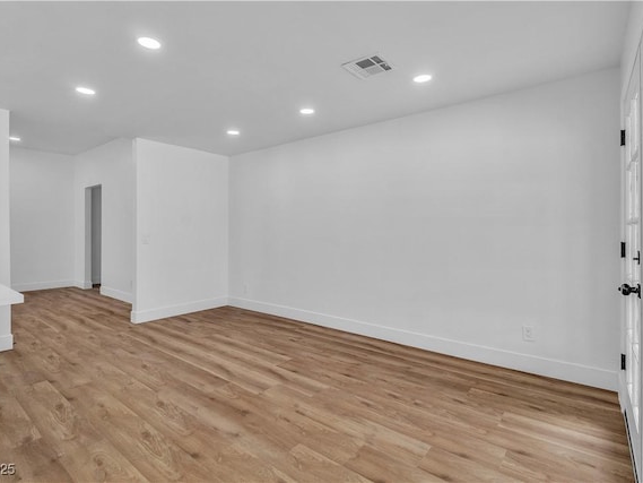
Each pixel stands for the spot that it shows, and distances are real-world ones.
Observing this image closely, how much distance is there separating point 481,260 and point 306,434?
2.23 meters

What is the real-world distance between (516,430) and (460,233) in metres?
1.76

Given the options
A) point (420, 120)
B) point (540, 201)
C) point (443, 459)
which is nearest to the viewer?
point (443, 459)

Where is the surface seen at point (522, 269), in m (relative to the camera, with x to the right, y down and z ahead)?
(1.76, 0.25, 3.05)

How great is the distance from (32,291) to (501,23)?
8.26m

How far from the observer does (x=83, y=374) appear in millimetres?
2864

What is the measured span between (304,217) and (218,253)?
1823 millimetres

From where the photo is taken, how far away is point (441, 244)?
138 inches

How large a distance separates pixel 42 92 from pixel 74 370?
2.55 m

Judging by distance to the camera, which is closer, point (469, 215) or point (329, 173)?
point (469, 215)

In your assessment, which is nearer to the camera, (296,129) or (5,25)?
(5,25)

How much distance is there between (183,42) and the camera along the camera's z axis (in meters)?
2.27

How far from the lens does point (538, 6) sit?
1.95m

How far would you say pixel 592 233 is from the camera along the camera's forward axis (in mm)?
2750

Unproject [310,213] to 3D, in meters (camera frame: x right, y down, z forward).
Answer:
(-0.16, -0.38, 4.62)

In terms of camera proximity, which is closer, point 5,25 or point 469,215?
point 5,25

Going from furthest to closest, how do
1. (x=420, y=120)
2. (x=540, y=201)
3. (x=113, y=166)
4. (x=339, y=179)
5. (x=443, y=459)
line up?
1. (x=113, y=166)
2. (x=339, y=179)
3. (x=420, y=120)
4. (x=540, y=201)
5. (x=443, y=459)

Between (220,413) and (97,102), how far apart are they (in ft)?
10.4

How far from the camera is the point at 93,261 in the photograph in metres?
7.25

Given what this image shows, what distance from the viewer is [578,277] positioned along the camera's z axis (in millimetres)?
2805

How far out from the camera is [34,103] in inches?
134

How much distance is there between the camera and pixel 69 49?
7.69 ft

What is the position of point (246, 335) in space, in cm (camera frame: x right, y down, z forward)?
(-90, 112, 407)
